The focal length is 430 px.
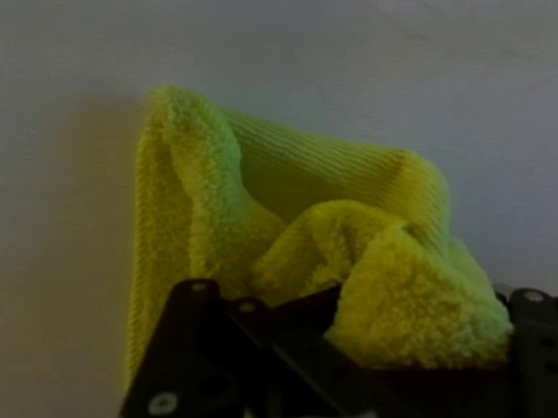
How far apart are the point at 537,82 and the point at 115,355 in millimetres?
183

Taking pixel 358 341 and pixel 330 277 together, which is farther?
pixel 330 277

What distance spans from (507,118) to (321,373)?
114 millimetres

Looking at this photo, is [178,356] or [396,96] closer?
[178,356]

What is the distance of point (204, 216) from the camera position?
5.18 inches

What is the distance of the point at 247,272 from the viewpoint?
0.446 feet

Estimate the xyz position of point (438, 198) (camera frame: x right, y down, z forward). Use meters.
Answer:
(0.049, -0.003, 0.129)

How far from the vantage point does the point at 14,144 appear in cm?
15.1

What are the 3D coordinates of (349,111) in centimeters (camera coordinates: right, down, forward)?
(2.4, -3.4, 14.6)

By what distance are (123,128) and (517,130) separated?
0.14m

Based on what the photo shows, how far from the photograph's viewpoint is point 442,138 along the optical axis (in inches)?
5.81

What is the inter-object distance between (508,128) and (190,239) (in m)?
0.12

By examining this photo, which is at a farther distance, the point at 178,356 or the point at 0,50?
the point at 0,50

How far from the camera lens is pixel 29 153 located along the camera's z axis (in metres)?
0.15

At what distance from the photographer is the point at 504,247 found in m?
0.16

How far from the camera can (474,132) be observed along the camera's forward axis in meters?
0.15

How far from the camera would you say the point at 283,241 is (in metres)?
0.13

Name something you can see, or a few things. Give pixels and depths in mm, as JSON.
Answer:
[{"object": "yellow cloth", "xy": [308, 157], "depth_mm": 137}]
